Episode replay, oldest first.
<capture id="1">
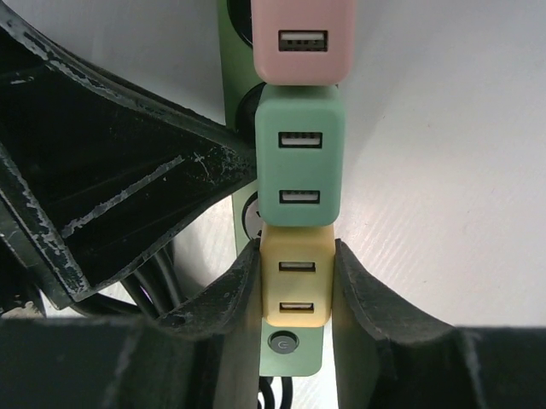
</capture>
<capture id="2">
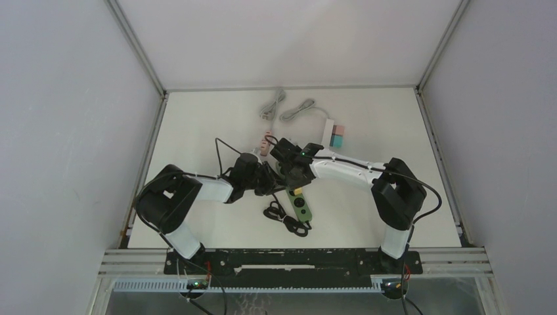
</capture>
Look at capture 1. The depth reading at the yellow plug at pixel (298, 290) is 5.1 in.
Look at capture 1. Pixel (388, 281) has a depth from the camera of 8.7 in.
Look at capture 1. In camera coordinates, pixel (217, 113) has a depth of 7.0 in.
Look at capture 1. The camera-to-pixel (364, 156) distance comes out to 7.2 in.
